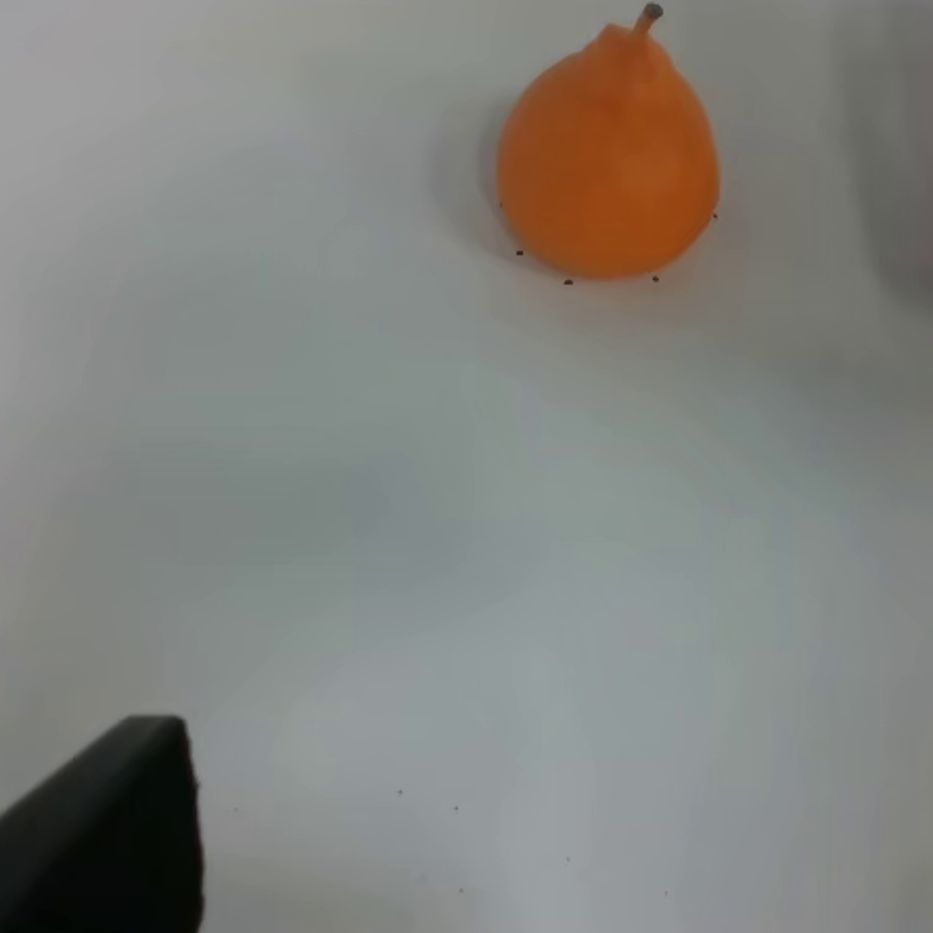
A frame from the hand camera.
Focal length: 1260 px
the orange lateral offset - 17mm right
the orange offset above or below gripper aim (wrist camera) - 11mm up
